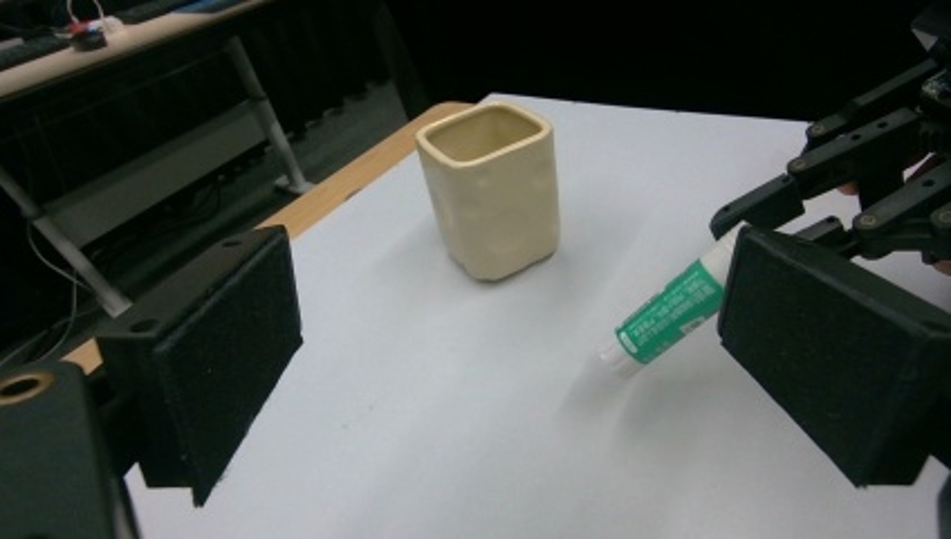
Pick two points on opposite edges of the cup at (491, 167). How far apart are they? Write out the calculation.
True size ≈ 13.0 cm
Edge pixels: (476, 107), (519, 270)
Size in pixels = √((519 − 476)² + (270 − 107)²) = 169 px
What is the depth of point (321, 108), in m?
2.496
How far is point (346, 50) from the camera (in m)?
2.519
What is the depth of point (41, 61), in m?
1.096
